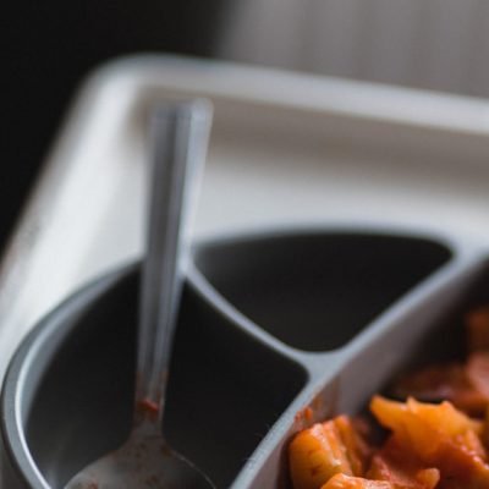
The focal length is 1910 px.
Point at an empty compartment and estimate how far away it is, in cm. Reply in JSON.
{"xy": [318, 281], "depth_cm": 54.6}
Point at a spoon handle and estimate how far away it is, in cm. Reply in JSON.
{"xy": [166, 242], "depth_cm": 51.2}
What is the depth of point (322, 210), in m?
0.633
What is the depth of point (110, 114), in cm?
66.8
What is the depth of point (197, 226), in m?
0.614
